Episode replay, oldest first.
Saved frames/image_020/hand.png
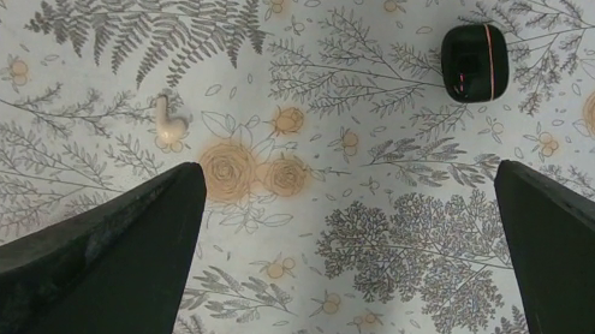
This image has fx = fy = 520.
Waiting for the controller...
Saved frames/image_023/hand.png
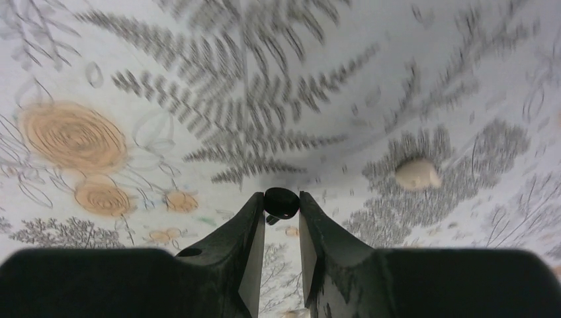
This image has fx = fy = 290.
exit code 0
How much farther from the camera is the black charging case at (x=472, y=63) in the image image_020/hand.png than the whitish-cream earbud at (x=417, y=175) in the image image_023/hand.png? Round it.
0.20m
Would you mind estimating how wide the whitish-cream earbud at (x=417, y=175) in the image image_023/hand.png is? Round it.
about 0.02m
